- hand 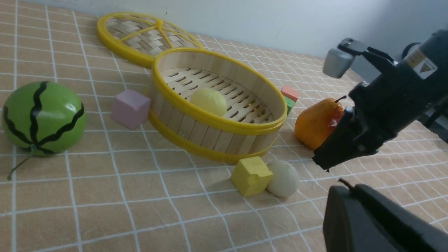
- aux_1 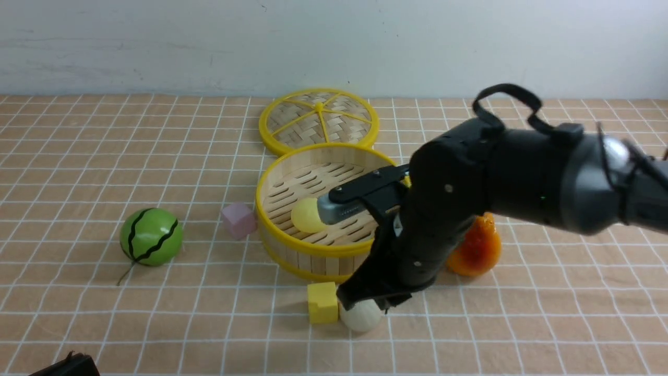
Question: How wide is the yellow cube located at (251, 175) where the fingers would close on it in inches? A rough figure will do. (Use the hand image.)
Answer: 2 inches.

